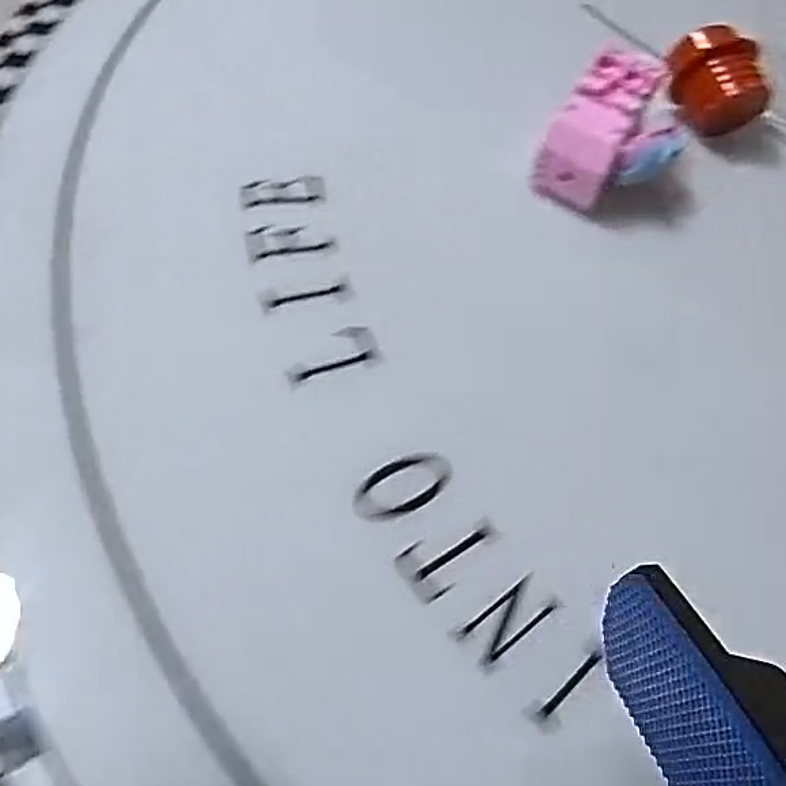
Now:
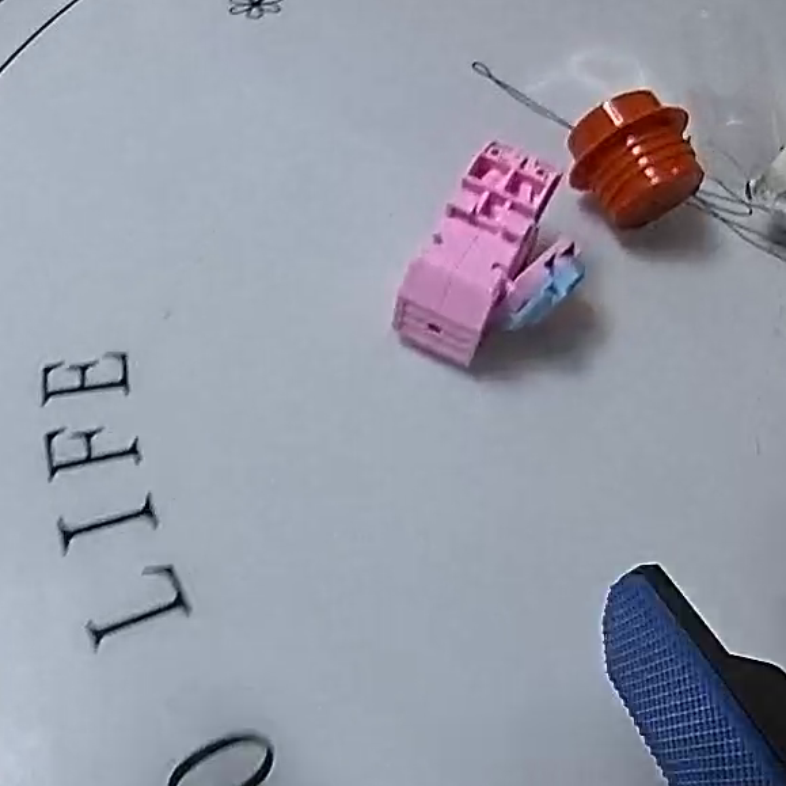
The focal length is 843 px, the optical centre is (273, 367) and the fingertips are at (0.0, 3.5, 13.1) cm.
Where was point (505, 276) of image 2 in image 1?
[621, 140]
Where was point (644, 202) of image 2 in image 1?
[723, 113]
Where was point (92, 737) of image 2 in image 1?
[293, 451]
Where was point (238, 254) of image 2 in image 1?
[404, 117]
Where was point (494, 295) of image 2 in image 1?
[614, 153]
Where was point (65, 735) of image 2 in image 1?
[270, 448]
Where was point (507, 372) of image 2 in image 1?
[617, 220]
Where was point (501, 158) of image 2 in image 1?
[618, 57]
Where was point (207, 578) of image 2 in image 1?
[391, 338]
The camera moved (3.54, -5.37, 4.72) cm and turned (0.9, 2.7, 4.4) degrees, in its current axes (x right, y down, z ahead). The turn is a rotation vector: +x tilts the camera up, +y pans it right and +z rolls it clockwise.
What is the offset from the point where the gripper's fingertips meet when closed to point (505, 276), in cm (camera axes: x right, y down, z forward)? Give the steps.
Same point in image 1: (621, 140)
Lens distortion: too large to triangulate
Estimated depth ≈ 20.1 cm
Right of the camera ≈ 5.7 cm
Down from the camera ≈ -2.2 cm
From the fingertips = (right, down, depth) - fingertips = (5.7, -2.2, 20.1) - (0.0, 3.5, 13.1) = (5.7, -5.7, 7.0) cm
Between the fingers? no
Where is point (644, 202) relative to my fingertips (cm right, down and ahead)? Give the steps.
Same point in image 1: (723, 113)
Lens distortion: too large to triangulate
Estimated depth ≈ 23.1 cm
Right of the camera ≈ 11.1 cm
Down from the camera ≈ -4.9 cm
From the fingertips = (right, down, depth) - fingertips = (11.1, -4.9, 23.1) - (0.0, 3.5, 13.1) = (11.1, -8.4, 10.0) cm
Between the fingers? no
